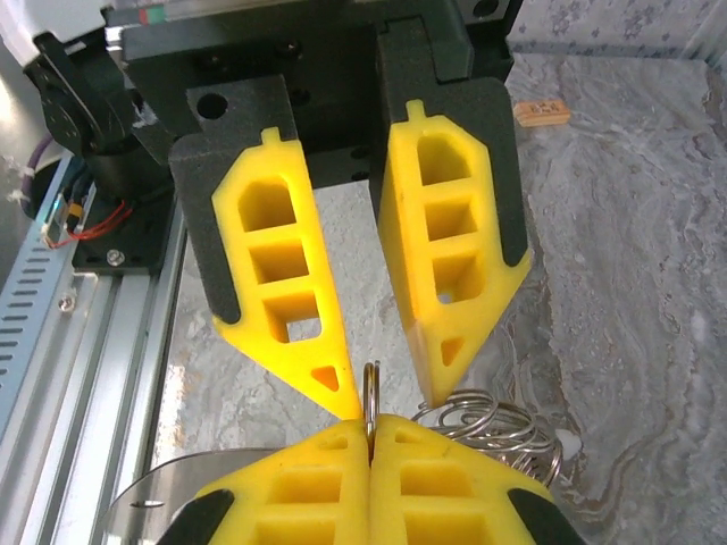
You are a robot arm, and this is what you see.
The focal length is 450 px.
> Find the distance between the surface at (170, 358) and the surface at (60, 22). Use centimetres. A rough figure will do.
24 centimeters
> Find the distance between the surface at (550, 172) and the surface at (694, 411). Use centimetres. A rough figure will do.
27 centimeters
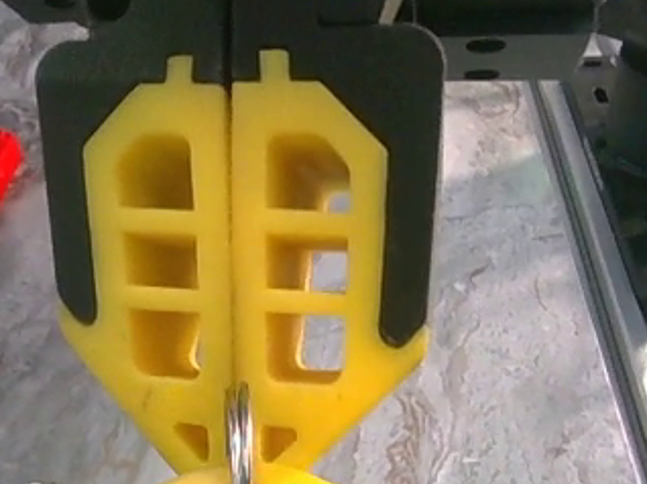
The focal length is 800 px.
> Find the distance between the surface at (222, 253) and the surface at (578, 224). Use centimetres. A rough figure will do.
34 centimeters
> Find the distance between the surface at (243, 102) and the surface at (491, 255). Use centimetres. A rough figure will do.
31 centimeters
